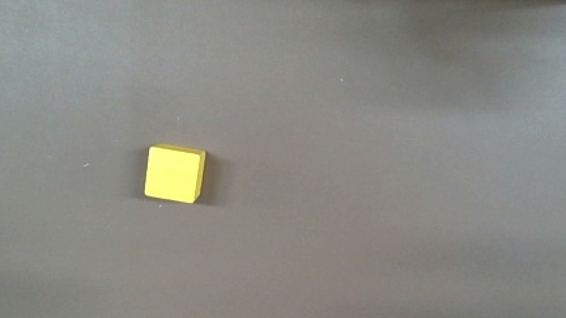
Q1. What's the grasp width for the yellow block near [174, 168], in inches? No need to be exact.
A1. 2 inches

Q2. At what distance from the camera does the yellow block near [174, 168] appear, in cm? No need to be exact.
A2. 49 centimetres

